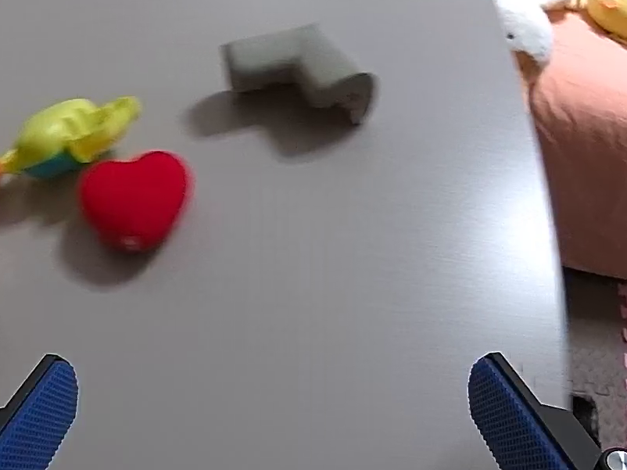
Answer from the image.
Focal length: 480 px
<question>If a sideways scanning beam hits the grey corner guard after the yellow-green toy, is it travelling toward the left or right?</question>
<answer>Right.</answer>
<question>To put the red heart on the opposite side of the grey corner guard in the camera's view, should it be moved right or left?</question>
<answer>Right.</answer>
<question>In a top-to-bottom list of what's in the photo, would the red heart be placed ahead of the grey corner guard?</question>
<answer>No.</answer>
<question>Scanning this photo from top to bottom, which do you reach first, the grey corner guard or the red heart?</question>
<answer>The grey corner guard.</answer>
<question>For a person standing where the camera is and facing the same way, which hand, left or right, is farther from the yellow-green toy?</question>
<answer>Right.</answer>
